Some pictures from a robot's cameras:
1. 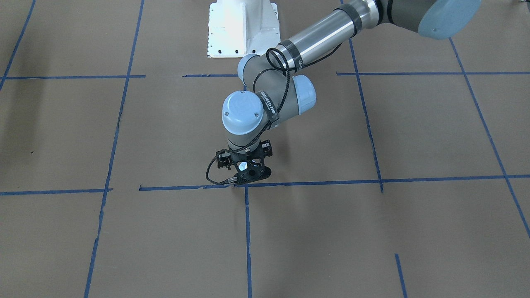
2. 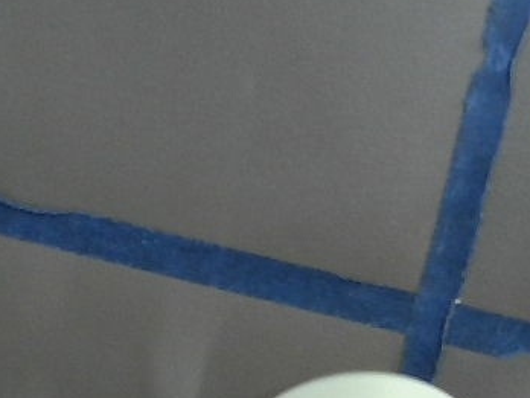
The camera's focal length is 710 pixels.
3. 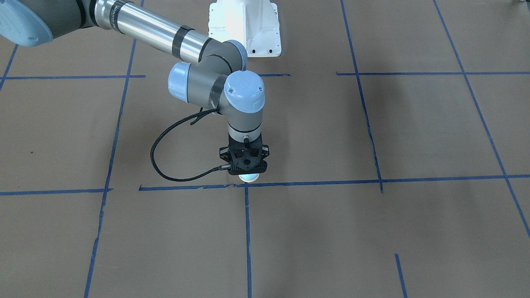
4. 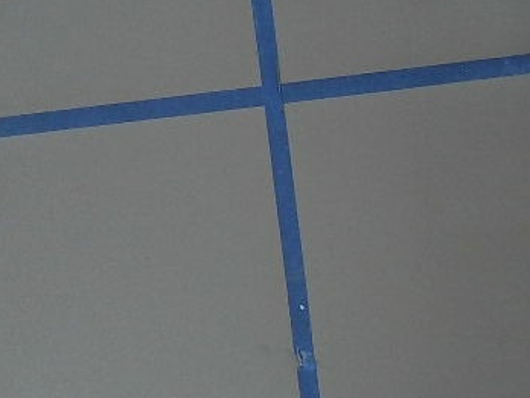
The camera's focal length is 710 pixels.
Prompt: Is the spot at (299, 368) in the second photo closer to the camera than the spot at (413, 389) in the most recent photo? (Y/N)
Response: Y

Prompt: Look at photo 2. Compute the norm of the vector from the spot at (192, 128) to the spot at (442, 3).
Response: 2.5 inches

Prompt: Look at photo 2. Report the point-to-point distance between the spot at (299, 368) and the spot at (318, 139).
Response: 2.2 inches

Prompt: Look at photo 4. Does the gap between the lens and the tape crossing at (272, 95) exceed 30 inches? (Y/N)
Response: N

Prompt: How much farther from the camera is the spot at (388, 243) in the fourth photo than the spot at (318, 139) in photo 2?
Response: 7.7 inches

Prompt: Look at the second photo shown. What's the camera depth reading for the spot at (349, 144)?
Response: 6.5 inches

